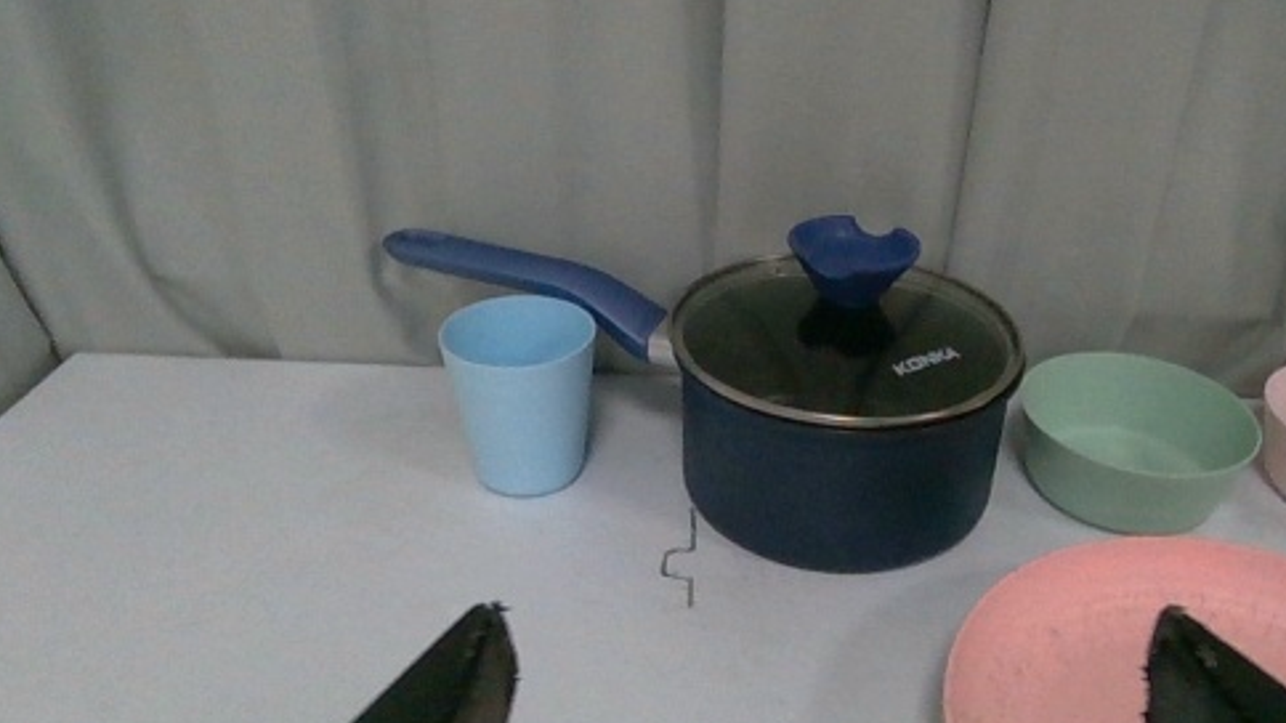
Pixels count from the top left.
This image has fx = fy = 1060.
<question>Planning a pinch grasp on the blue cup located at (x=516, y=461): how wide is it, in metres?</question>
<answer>Probably around 0.064 m.</answer>
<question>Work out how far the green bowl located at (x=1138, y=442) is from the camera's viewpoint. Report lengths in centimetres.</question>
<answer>It's roughly 59.0 cm from the lens.</answer>
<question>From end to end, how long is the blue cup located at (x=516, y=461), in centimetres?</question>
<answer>Roughly 10.3 cm at its longest.</answer>
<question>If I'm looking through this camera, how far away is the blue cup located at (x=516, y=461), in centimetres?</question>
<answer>Roughly 52.8 cm.</answer>
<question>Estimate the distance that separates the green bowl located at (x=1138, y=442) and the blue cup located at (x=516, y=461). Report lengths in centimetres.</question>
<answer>Best guess: 34.1 cm.</answer>
